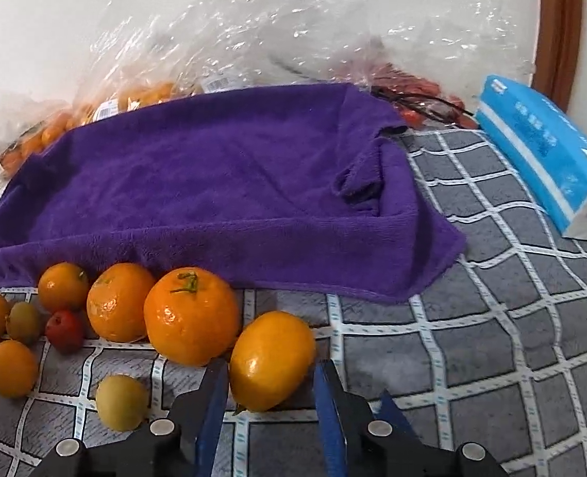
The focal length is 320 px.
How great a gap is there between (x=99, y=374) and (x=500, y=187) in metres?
0.286

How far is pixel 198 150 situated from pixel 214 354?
20.0cm

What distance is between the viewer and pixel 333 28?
10.41 inches

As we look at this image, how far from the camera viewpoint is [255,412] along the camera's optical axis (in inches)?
4.57

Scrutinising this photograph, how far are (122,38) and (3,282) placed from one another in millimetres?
324

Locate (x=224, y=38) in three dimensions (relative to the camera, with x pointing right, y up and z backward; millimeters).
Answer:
(-69, 221, -293)

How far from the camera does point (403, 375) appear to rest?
0.391 ft

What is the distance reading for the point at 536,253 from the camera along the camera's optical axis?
0.158m

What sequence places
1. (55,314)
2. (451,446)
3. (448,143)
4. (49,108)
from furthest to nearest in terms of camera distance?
(49,108) → (448,143) → (55,314) → (451,446)

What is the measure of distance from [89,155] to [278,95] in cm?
21.2

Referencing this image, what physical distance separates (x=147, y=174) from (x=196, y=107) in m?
0.092

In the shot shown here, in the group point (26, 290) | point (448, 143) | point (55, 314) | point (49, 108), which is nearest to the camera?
point (55, 314)

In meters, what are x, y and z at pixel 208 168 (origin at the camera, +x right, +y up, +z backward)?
(-0.066, 0.057, -0.244)

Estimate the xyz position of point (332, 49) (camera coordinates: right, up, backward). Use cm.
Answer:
(4.2, 19.1, -27.9)

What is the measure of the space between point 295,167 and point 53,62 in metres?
0.479

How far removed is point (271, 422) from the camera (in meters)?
0.113

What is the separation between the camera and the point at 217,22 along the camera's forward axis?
0.966ft

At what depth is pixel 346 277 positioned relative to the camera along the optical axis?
0.149 meters

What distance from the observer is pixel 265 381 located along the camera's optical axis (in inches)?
3.92

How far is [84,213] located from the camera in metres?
0.225

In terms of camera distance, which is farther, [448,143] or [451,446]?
[448,143]

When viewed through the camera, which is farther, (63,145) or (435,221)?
(63,145)

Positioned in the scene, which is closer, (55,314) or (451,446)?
(451,446)
